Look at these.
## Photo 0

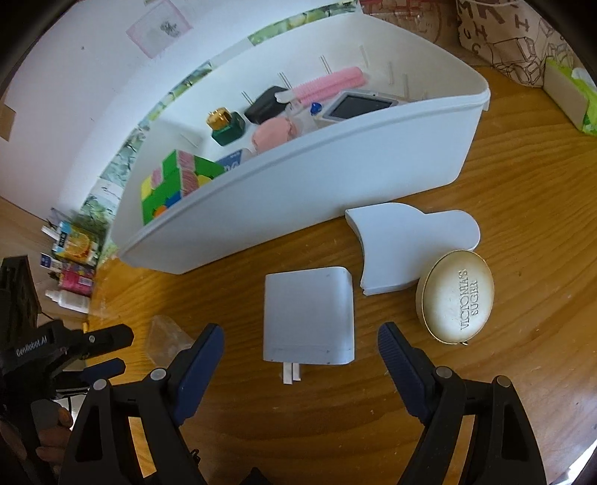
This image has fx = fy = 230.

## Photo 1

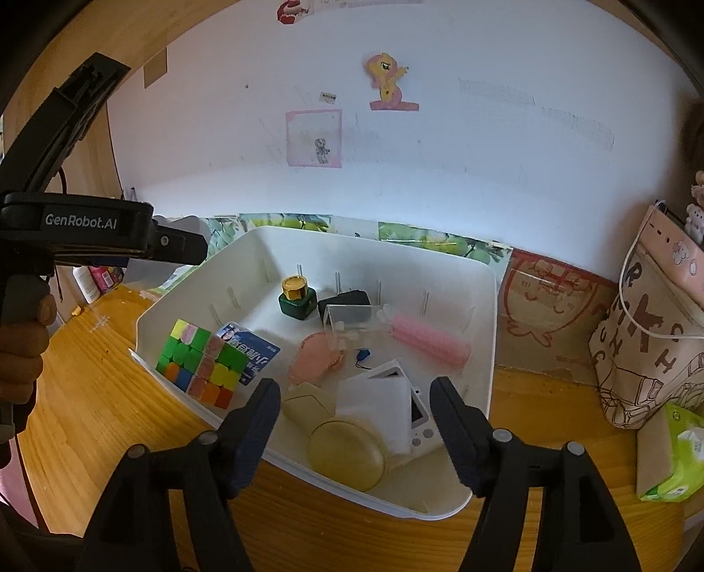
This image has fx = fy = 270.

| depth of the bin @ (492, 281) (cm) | 23.0 |
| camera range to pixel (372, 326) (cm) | 30.5 |
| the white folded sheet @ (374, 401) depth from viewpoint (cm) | 19.2 |
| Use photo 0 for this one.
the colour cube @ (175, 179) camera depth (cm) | 12.7 |
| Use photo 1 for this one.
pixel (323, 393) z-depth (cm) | 22.3 |
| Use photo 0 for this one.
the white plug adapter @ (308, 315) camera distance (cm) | 12.1 |
